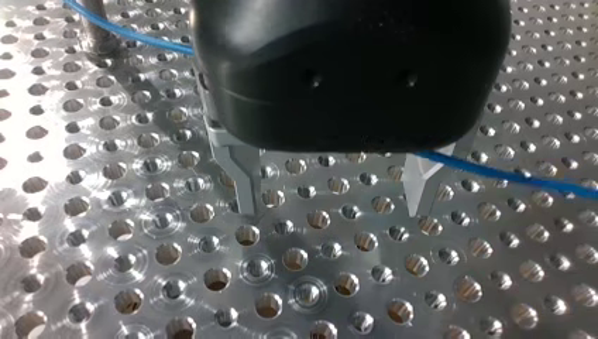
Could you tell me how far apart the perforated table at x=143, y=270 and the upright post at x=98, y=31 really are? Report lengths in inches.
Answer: about 5.0 inches
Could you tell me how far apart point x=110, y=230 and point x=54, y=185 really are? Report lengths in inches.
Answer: about 1.2 inches
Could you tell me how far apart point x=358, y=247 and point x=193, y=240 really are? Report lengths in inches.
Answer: about 2.5 inches
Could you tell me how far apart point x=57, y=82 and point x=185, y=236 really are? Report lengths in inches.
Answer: about 4.2 inches
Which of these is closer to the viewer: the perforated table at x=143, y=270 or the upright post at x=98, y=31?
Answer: the perforated table
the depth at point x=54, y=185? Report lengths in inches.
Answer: about 6.5 inches
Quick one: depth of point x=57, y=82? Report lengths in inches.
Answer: about 7.9 inches
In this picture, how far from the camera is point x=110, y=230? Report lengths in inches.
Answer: about 6.1 inches
